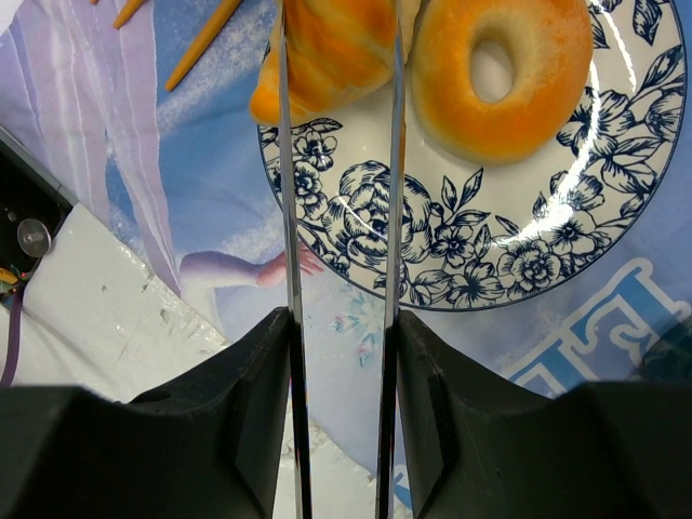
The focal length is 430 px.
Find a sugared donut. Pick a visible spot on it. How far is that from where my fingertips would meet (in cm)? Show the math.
Where the fingertips would meet: at (342, 317), depth ≈ 14.9 cm
Sugared donut: at (544, 35), depth ≈ 18.7 cm
Forward = object depth − fingertip depth = 18.7 − 14.9 = 3.8 cm
Right of the fingertips ≈ 9.0 cm
Down from the fingertips ≈ -11.9 cm
Distance = √(forward² + right² + down²) = √(3.8² + 9.0² + (-11.9)²) = 15.4 cm
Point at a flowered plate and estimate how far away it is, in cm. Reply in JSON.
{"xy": [495, 237], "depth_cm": 24.3}
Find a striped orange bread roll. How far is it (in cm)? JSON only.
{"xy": [340, 40], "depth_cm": 17.8}
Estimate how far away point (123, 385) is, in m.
0.33
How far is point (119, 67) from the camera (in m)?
0.28
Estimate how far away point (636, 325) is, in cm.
24.1
